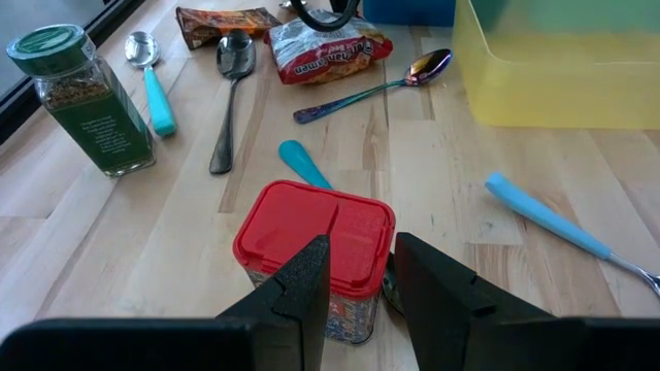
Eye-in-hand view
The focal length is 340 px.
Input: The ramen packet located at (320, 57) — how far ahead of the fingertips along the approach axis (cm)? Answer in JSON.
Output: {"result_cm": 24.1}
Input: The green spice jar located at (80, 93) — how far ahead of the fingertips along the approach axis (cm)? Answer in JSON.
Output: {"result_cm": 13.3}
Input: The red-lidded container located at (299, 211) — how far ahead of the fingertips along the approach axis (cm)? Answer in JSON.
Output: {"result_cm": 4.1}
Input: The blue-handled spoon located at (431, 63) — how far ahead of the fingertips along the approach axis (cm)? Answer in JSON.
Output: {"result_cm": 26.3}
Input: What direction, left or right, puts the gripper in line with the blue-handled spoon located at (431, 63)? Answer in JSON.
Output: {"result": "right"}
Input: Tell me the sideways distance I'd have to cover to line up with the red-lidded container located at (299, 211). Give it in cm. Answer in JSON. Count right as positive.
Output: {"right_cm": -2.5}
